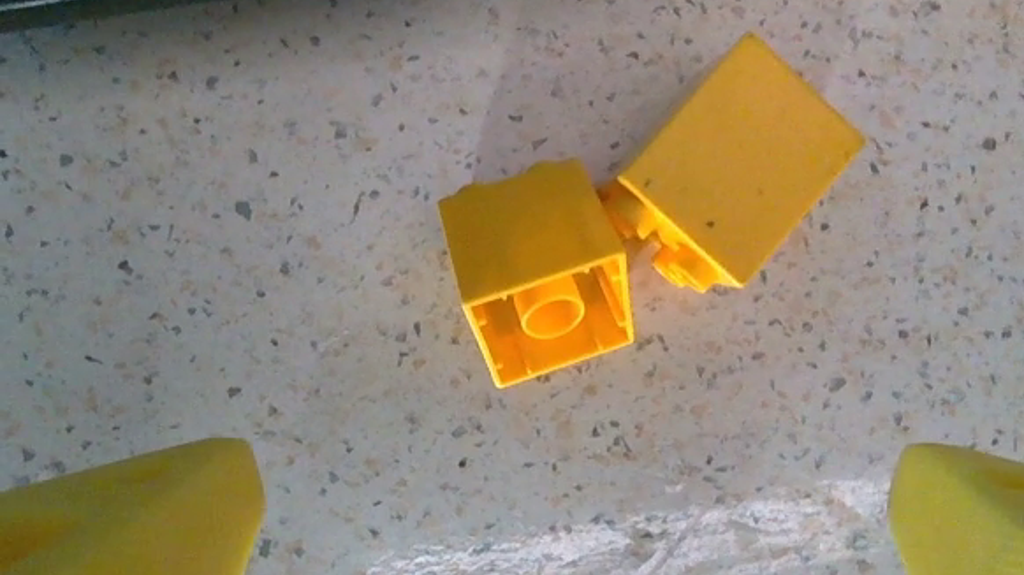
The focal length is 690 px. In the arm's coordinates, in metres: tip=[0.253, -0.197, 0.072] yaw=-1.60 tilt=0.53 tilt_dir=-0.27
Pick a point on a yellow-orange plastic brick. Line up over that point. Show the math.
Yellow-orange plastic brick: at (537, 254)
Spot straight below the gripper: (536, 388)
Error right in the image ~ -0.002 m
Error up in the image ~ 0.030 m
Image right, in the arm's axes = (cos(yaw), sin(yaw)) = (cos(-1.60), sin(-1.60)) = (-0.029, -1.000)
Image up, in the arm's axes = (-sin(yaw), cos(yaw)) = (1.000, -0.029)
Move = error right * image right + error up * image up = -0.002 * (-0.029, -1.000) + 0.030 * (1.000, -0.029) = (0.030, 0.001) m
Goal = tip + move = (0.253, -0.197) + (0.030, 0.001) = (0.283, -0.196) m
Length of the move = sqrt(0.030**2 + 0.001**2) = 0.030 m
Lined up already (within 0.02 m)? 0.030 >= 0.02, so no
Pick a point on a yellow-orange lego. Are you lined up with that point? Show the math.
Yellow-orange lego: at (757, 146)
Spot straight below the gripper: (536, 388)
Error right in the image ~ 0.040 m
Error up in the image ~ 0.051 m
Image right, in the arm's axes = (cos(yaw), sin(yaw)) = (cos(-1.60), sin(-1.60)) = (-0.029, -1.000)
Image up, in the arm's axes = (-sin(yaw), cos(yaw)) = (1.000, -0.029)
Move = error right * image right + error up * image up = 0.040 * (-0.029, -1.000) + 0.051 * (1.000, -0.029) = (0.050, -0.041) m
Goal = tip + move = (0.253, -0.197) + (0.050, -0.041) = (0.303, -0.238) m
Length of the move = sqrt(0.050**2 + (-0.041)**2) = 0.065 m
Lined up (within 0.02 m)? 0.065 >= 0.02, so no
